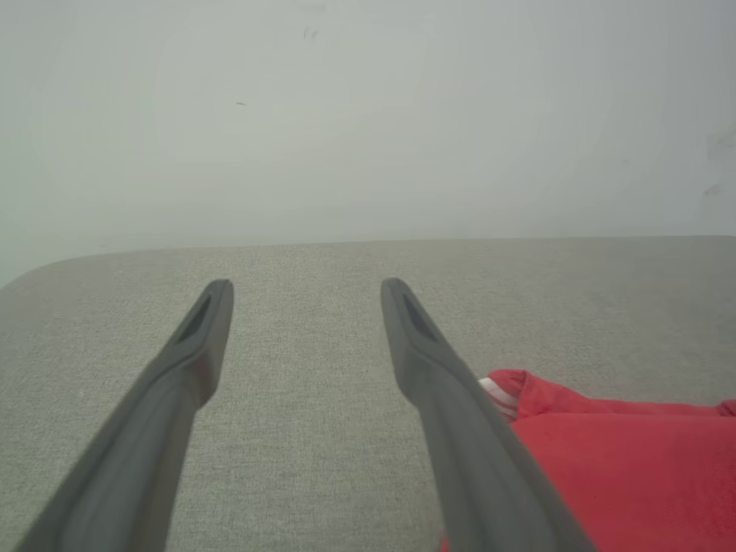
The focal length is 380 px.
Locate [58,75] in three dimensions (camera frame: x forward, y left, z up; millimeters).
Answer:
(468, 439, 287)

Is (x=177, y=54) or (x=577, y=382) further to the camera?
(x=177, y=54)

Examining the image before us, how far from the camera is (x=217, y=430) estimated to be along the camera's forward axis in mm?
232

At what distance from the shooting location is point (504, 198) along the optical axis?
0.685 meters

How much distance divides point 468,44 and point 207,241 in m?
0.512

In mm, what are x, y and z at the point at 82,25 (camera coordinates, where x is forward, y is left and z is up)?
(444, 384, 340)

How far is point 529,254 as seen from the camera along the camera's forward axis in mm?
472

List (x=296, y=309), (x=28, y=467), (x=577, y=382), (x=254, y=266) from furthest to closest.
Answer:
(x=254, y=266) > (x=296, y=309) > (x=577, y=382) > (x=28, y=467)

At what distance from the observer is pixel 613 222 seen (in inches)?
29.52

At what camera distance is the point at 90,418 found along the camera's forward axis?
0.756 feet

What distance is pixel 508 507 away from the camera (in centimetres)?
5.6

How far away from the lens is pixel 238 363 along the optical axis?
28.1cm

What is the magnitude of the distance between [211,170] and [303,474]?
505mm

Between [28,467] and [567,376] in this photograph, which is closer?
[28,467]

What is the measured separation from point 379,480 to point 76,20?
2.128 ft

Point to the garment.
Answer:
(659, 460)

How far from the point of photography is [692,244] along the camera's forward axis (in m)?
0.524

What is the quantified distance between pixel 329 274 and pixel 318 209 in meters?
0.258
